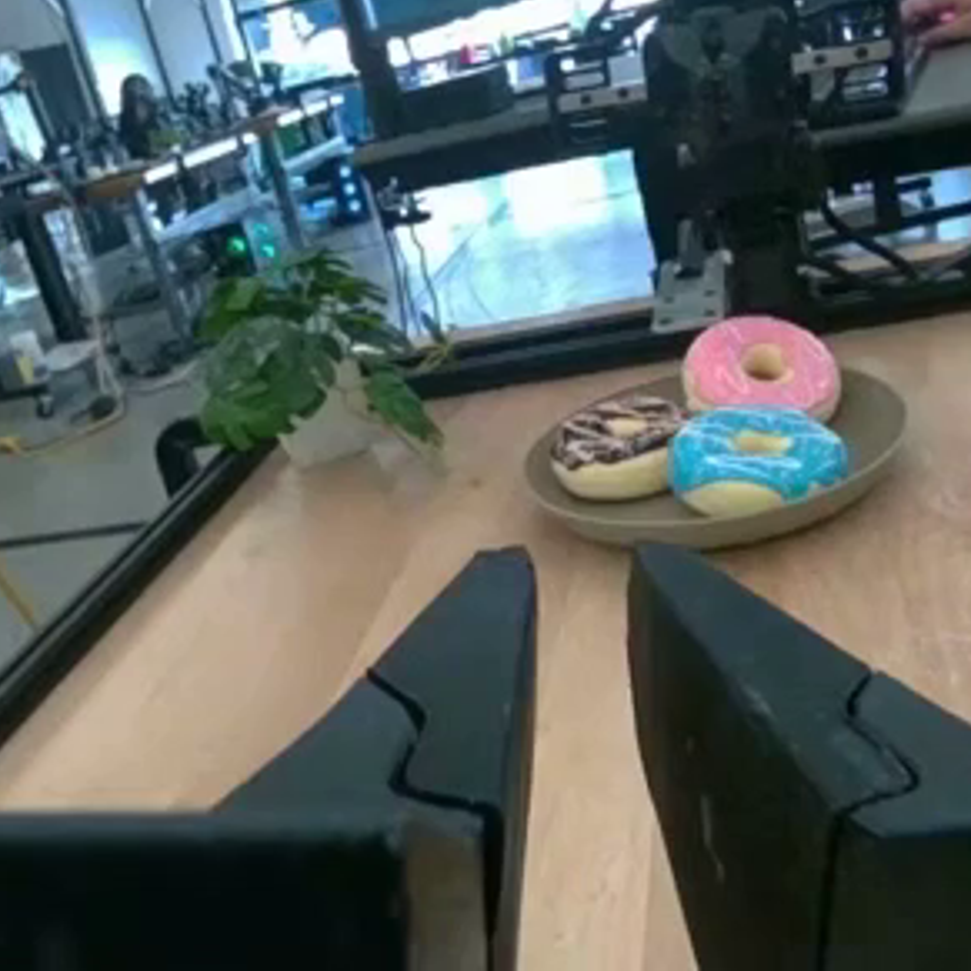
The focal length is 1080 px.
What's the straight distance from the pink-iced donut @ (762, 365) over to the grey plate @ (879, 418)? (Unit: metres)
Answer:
0.065 metres
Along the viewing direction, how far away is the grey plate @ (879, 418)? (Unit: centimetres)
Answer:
55.4 centimetres
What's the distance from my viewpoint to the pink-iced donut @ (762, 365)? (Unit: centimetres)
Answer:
57.6 centimetres
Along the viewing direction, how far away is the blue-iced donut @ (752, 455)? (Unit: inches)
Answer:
19.8 inches
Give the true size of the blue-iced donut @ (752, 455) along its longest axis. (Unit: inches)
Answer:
3.2 inches
